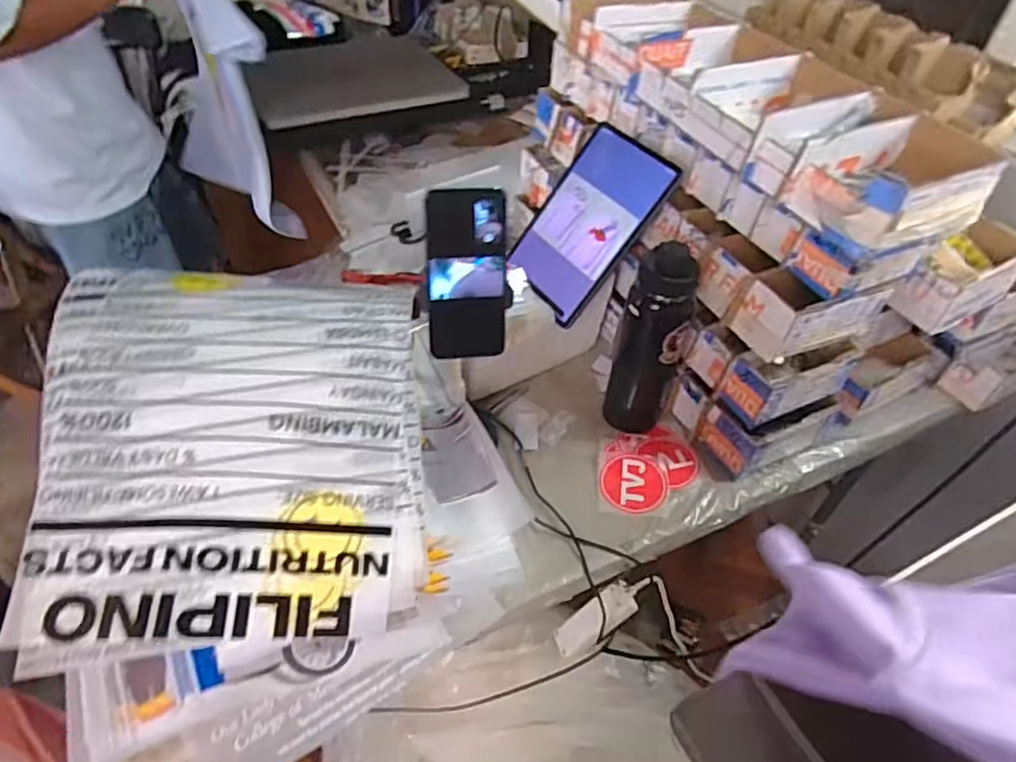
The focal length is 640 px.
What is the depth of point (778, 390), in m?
0.755
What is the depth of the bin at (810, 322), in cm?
75.2
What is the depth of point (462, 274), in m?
0.601
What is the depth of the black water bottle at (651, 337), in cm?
79.6
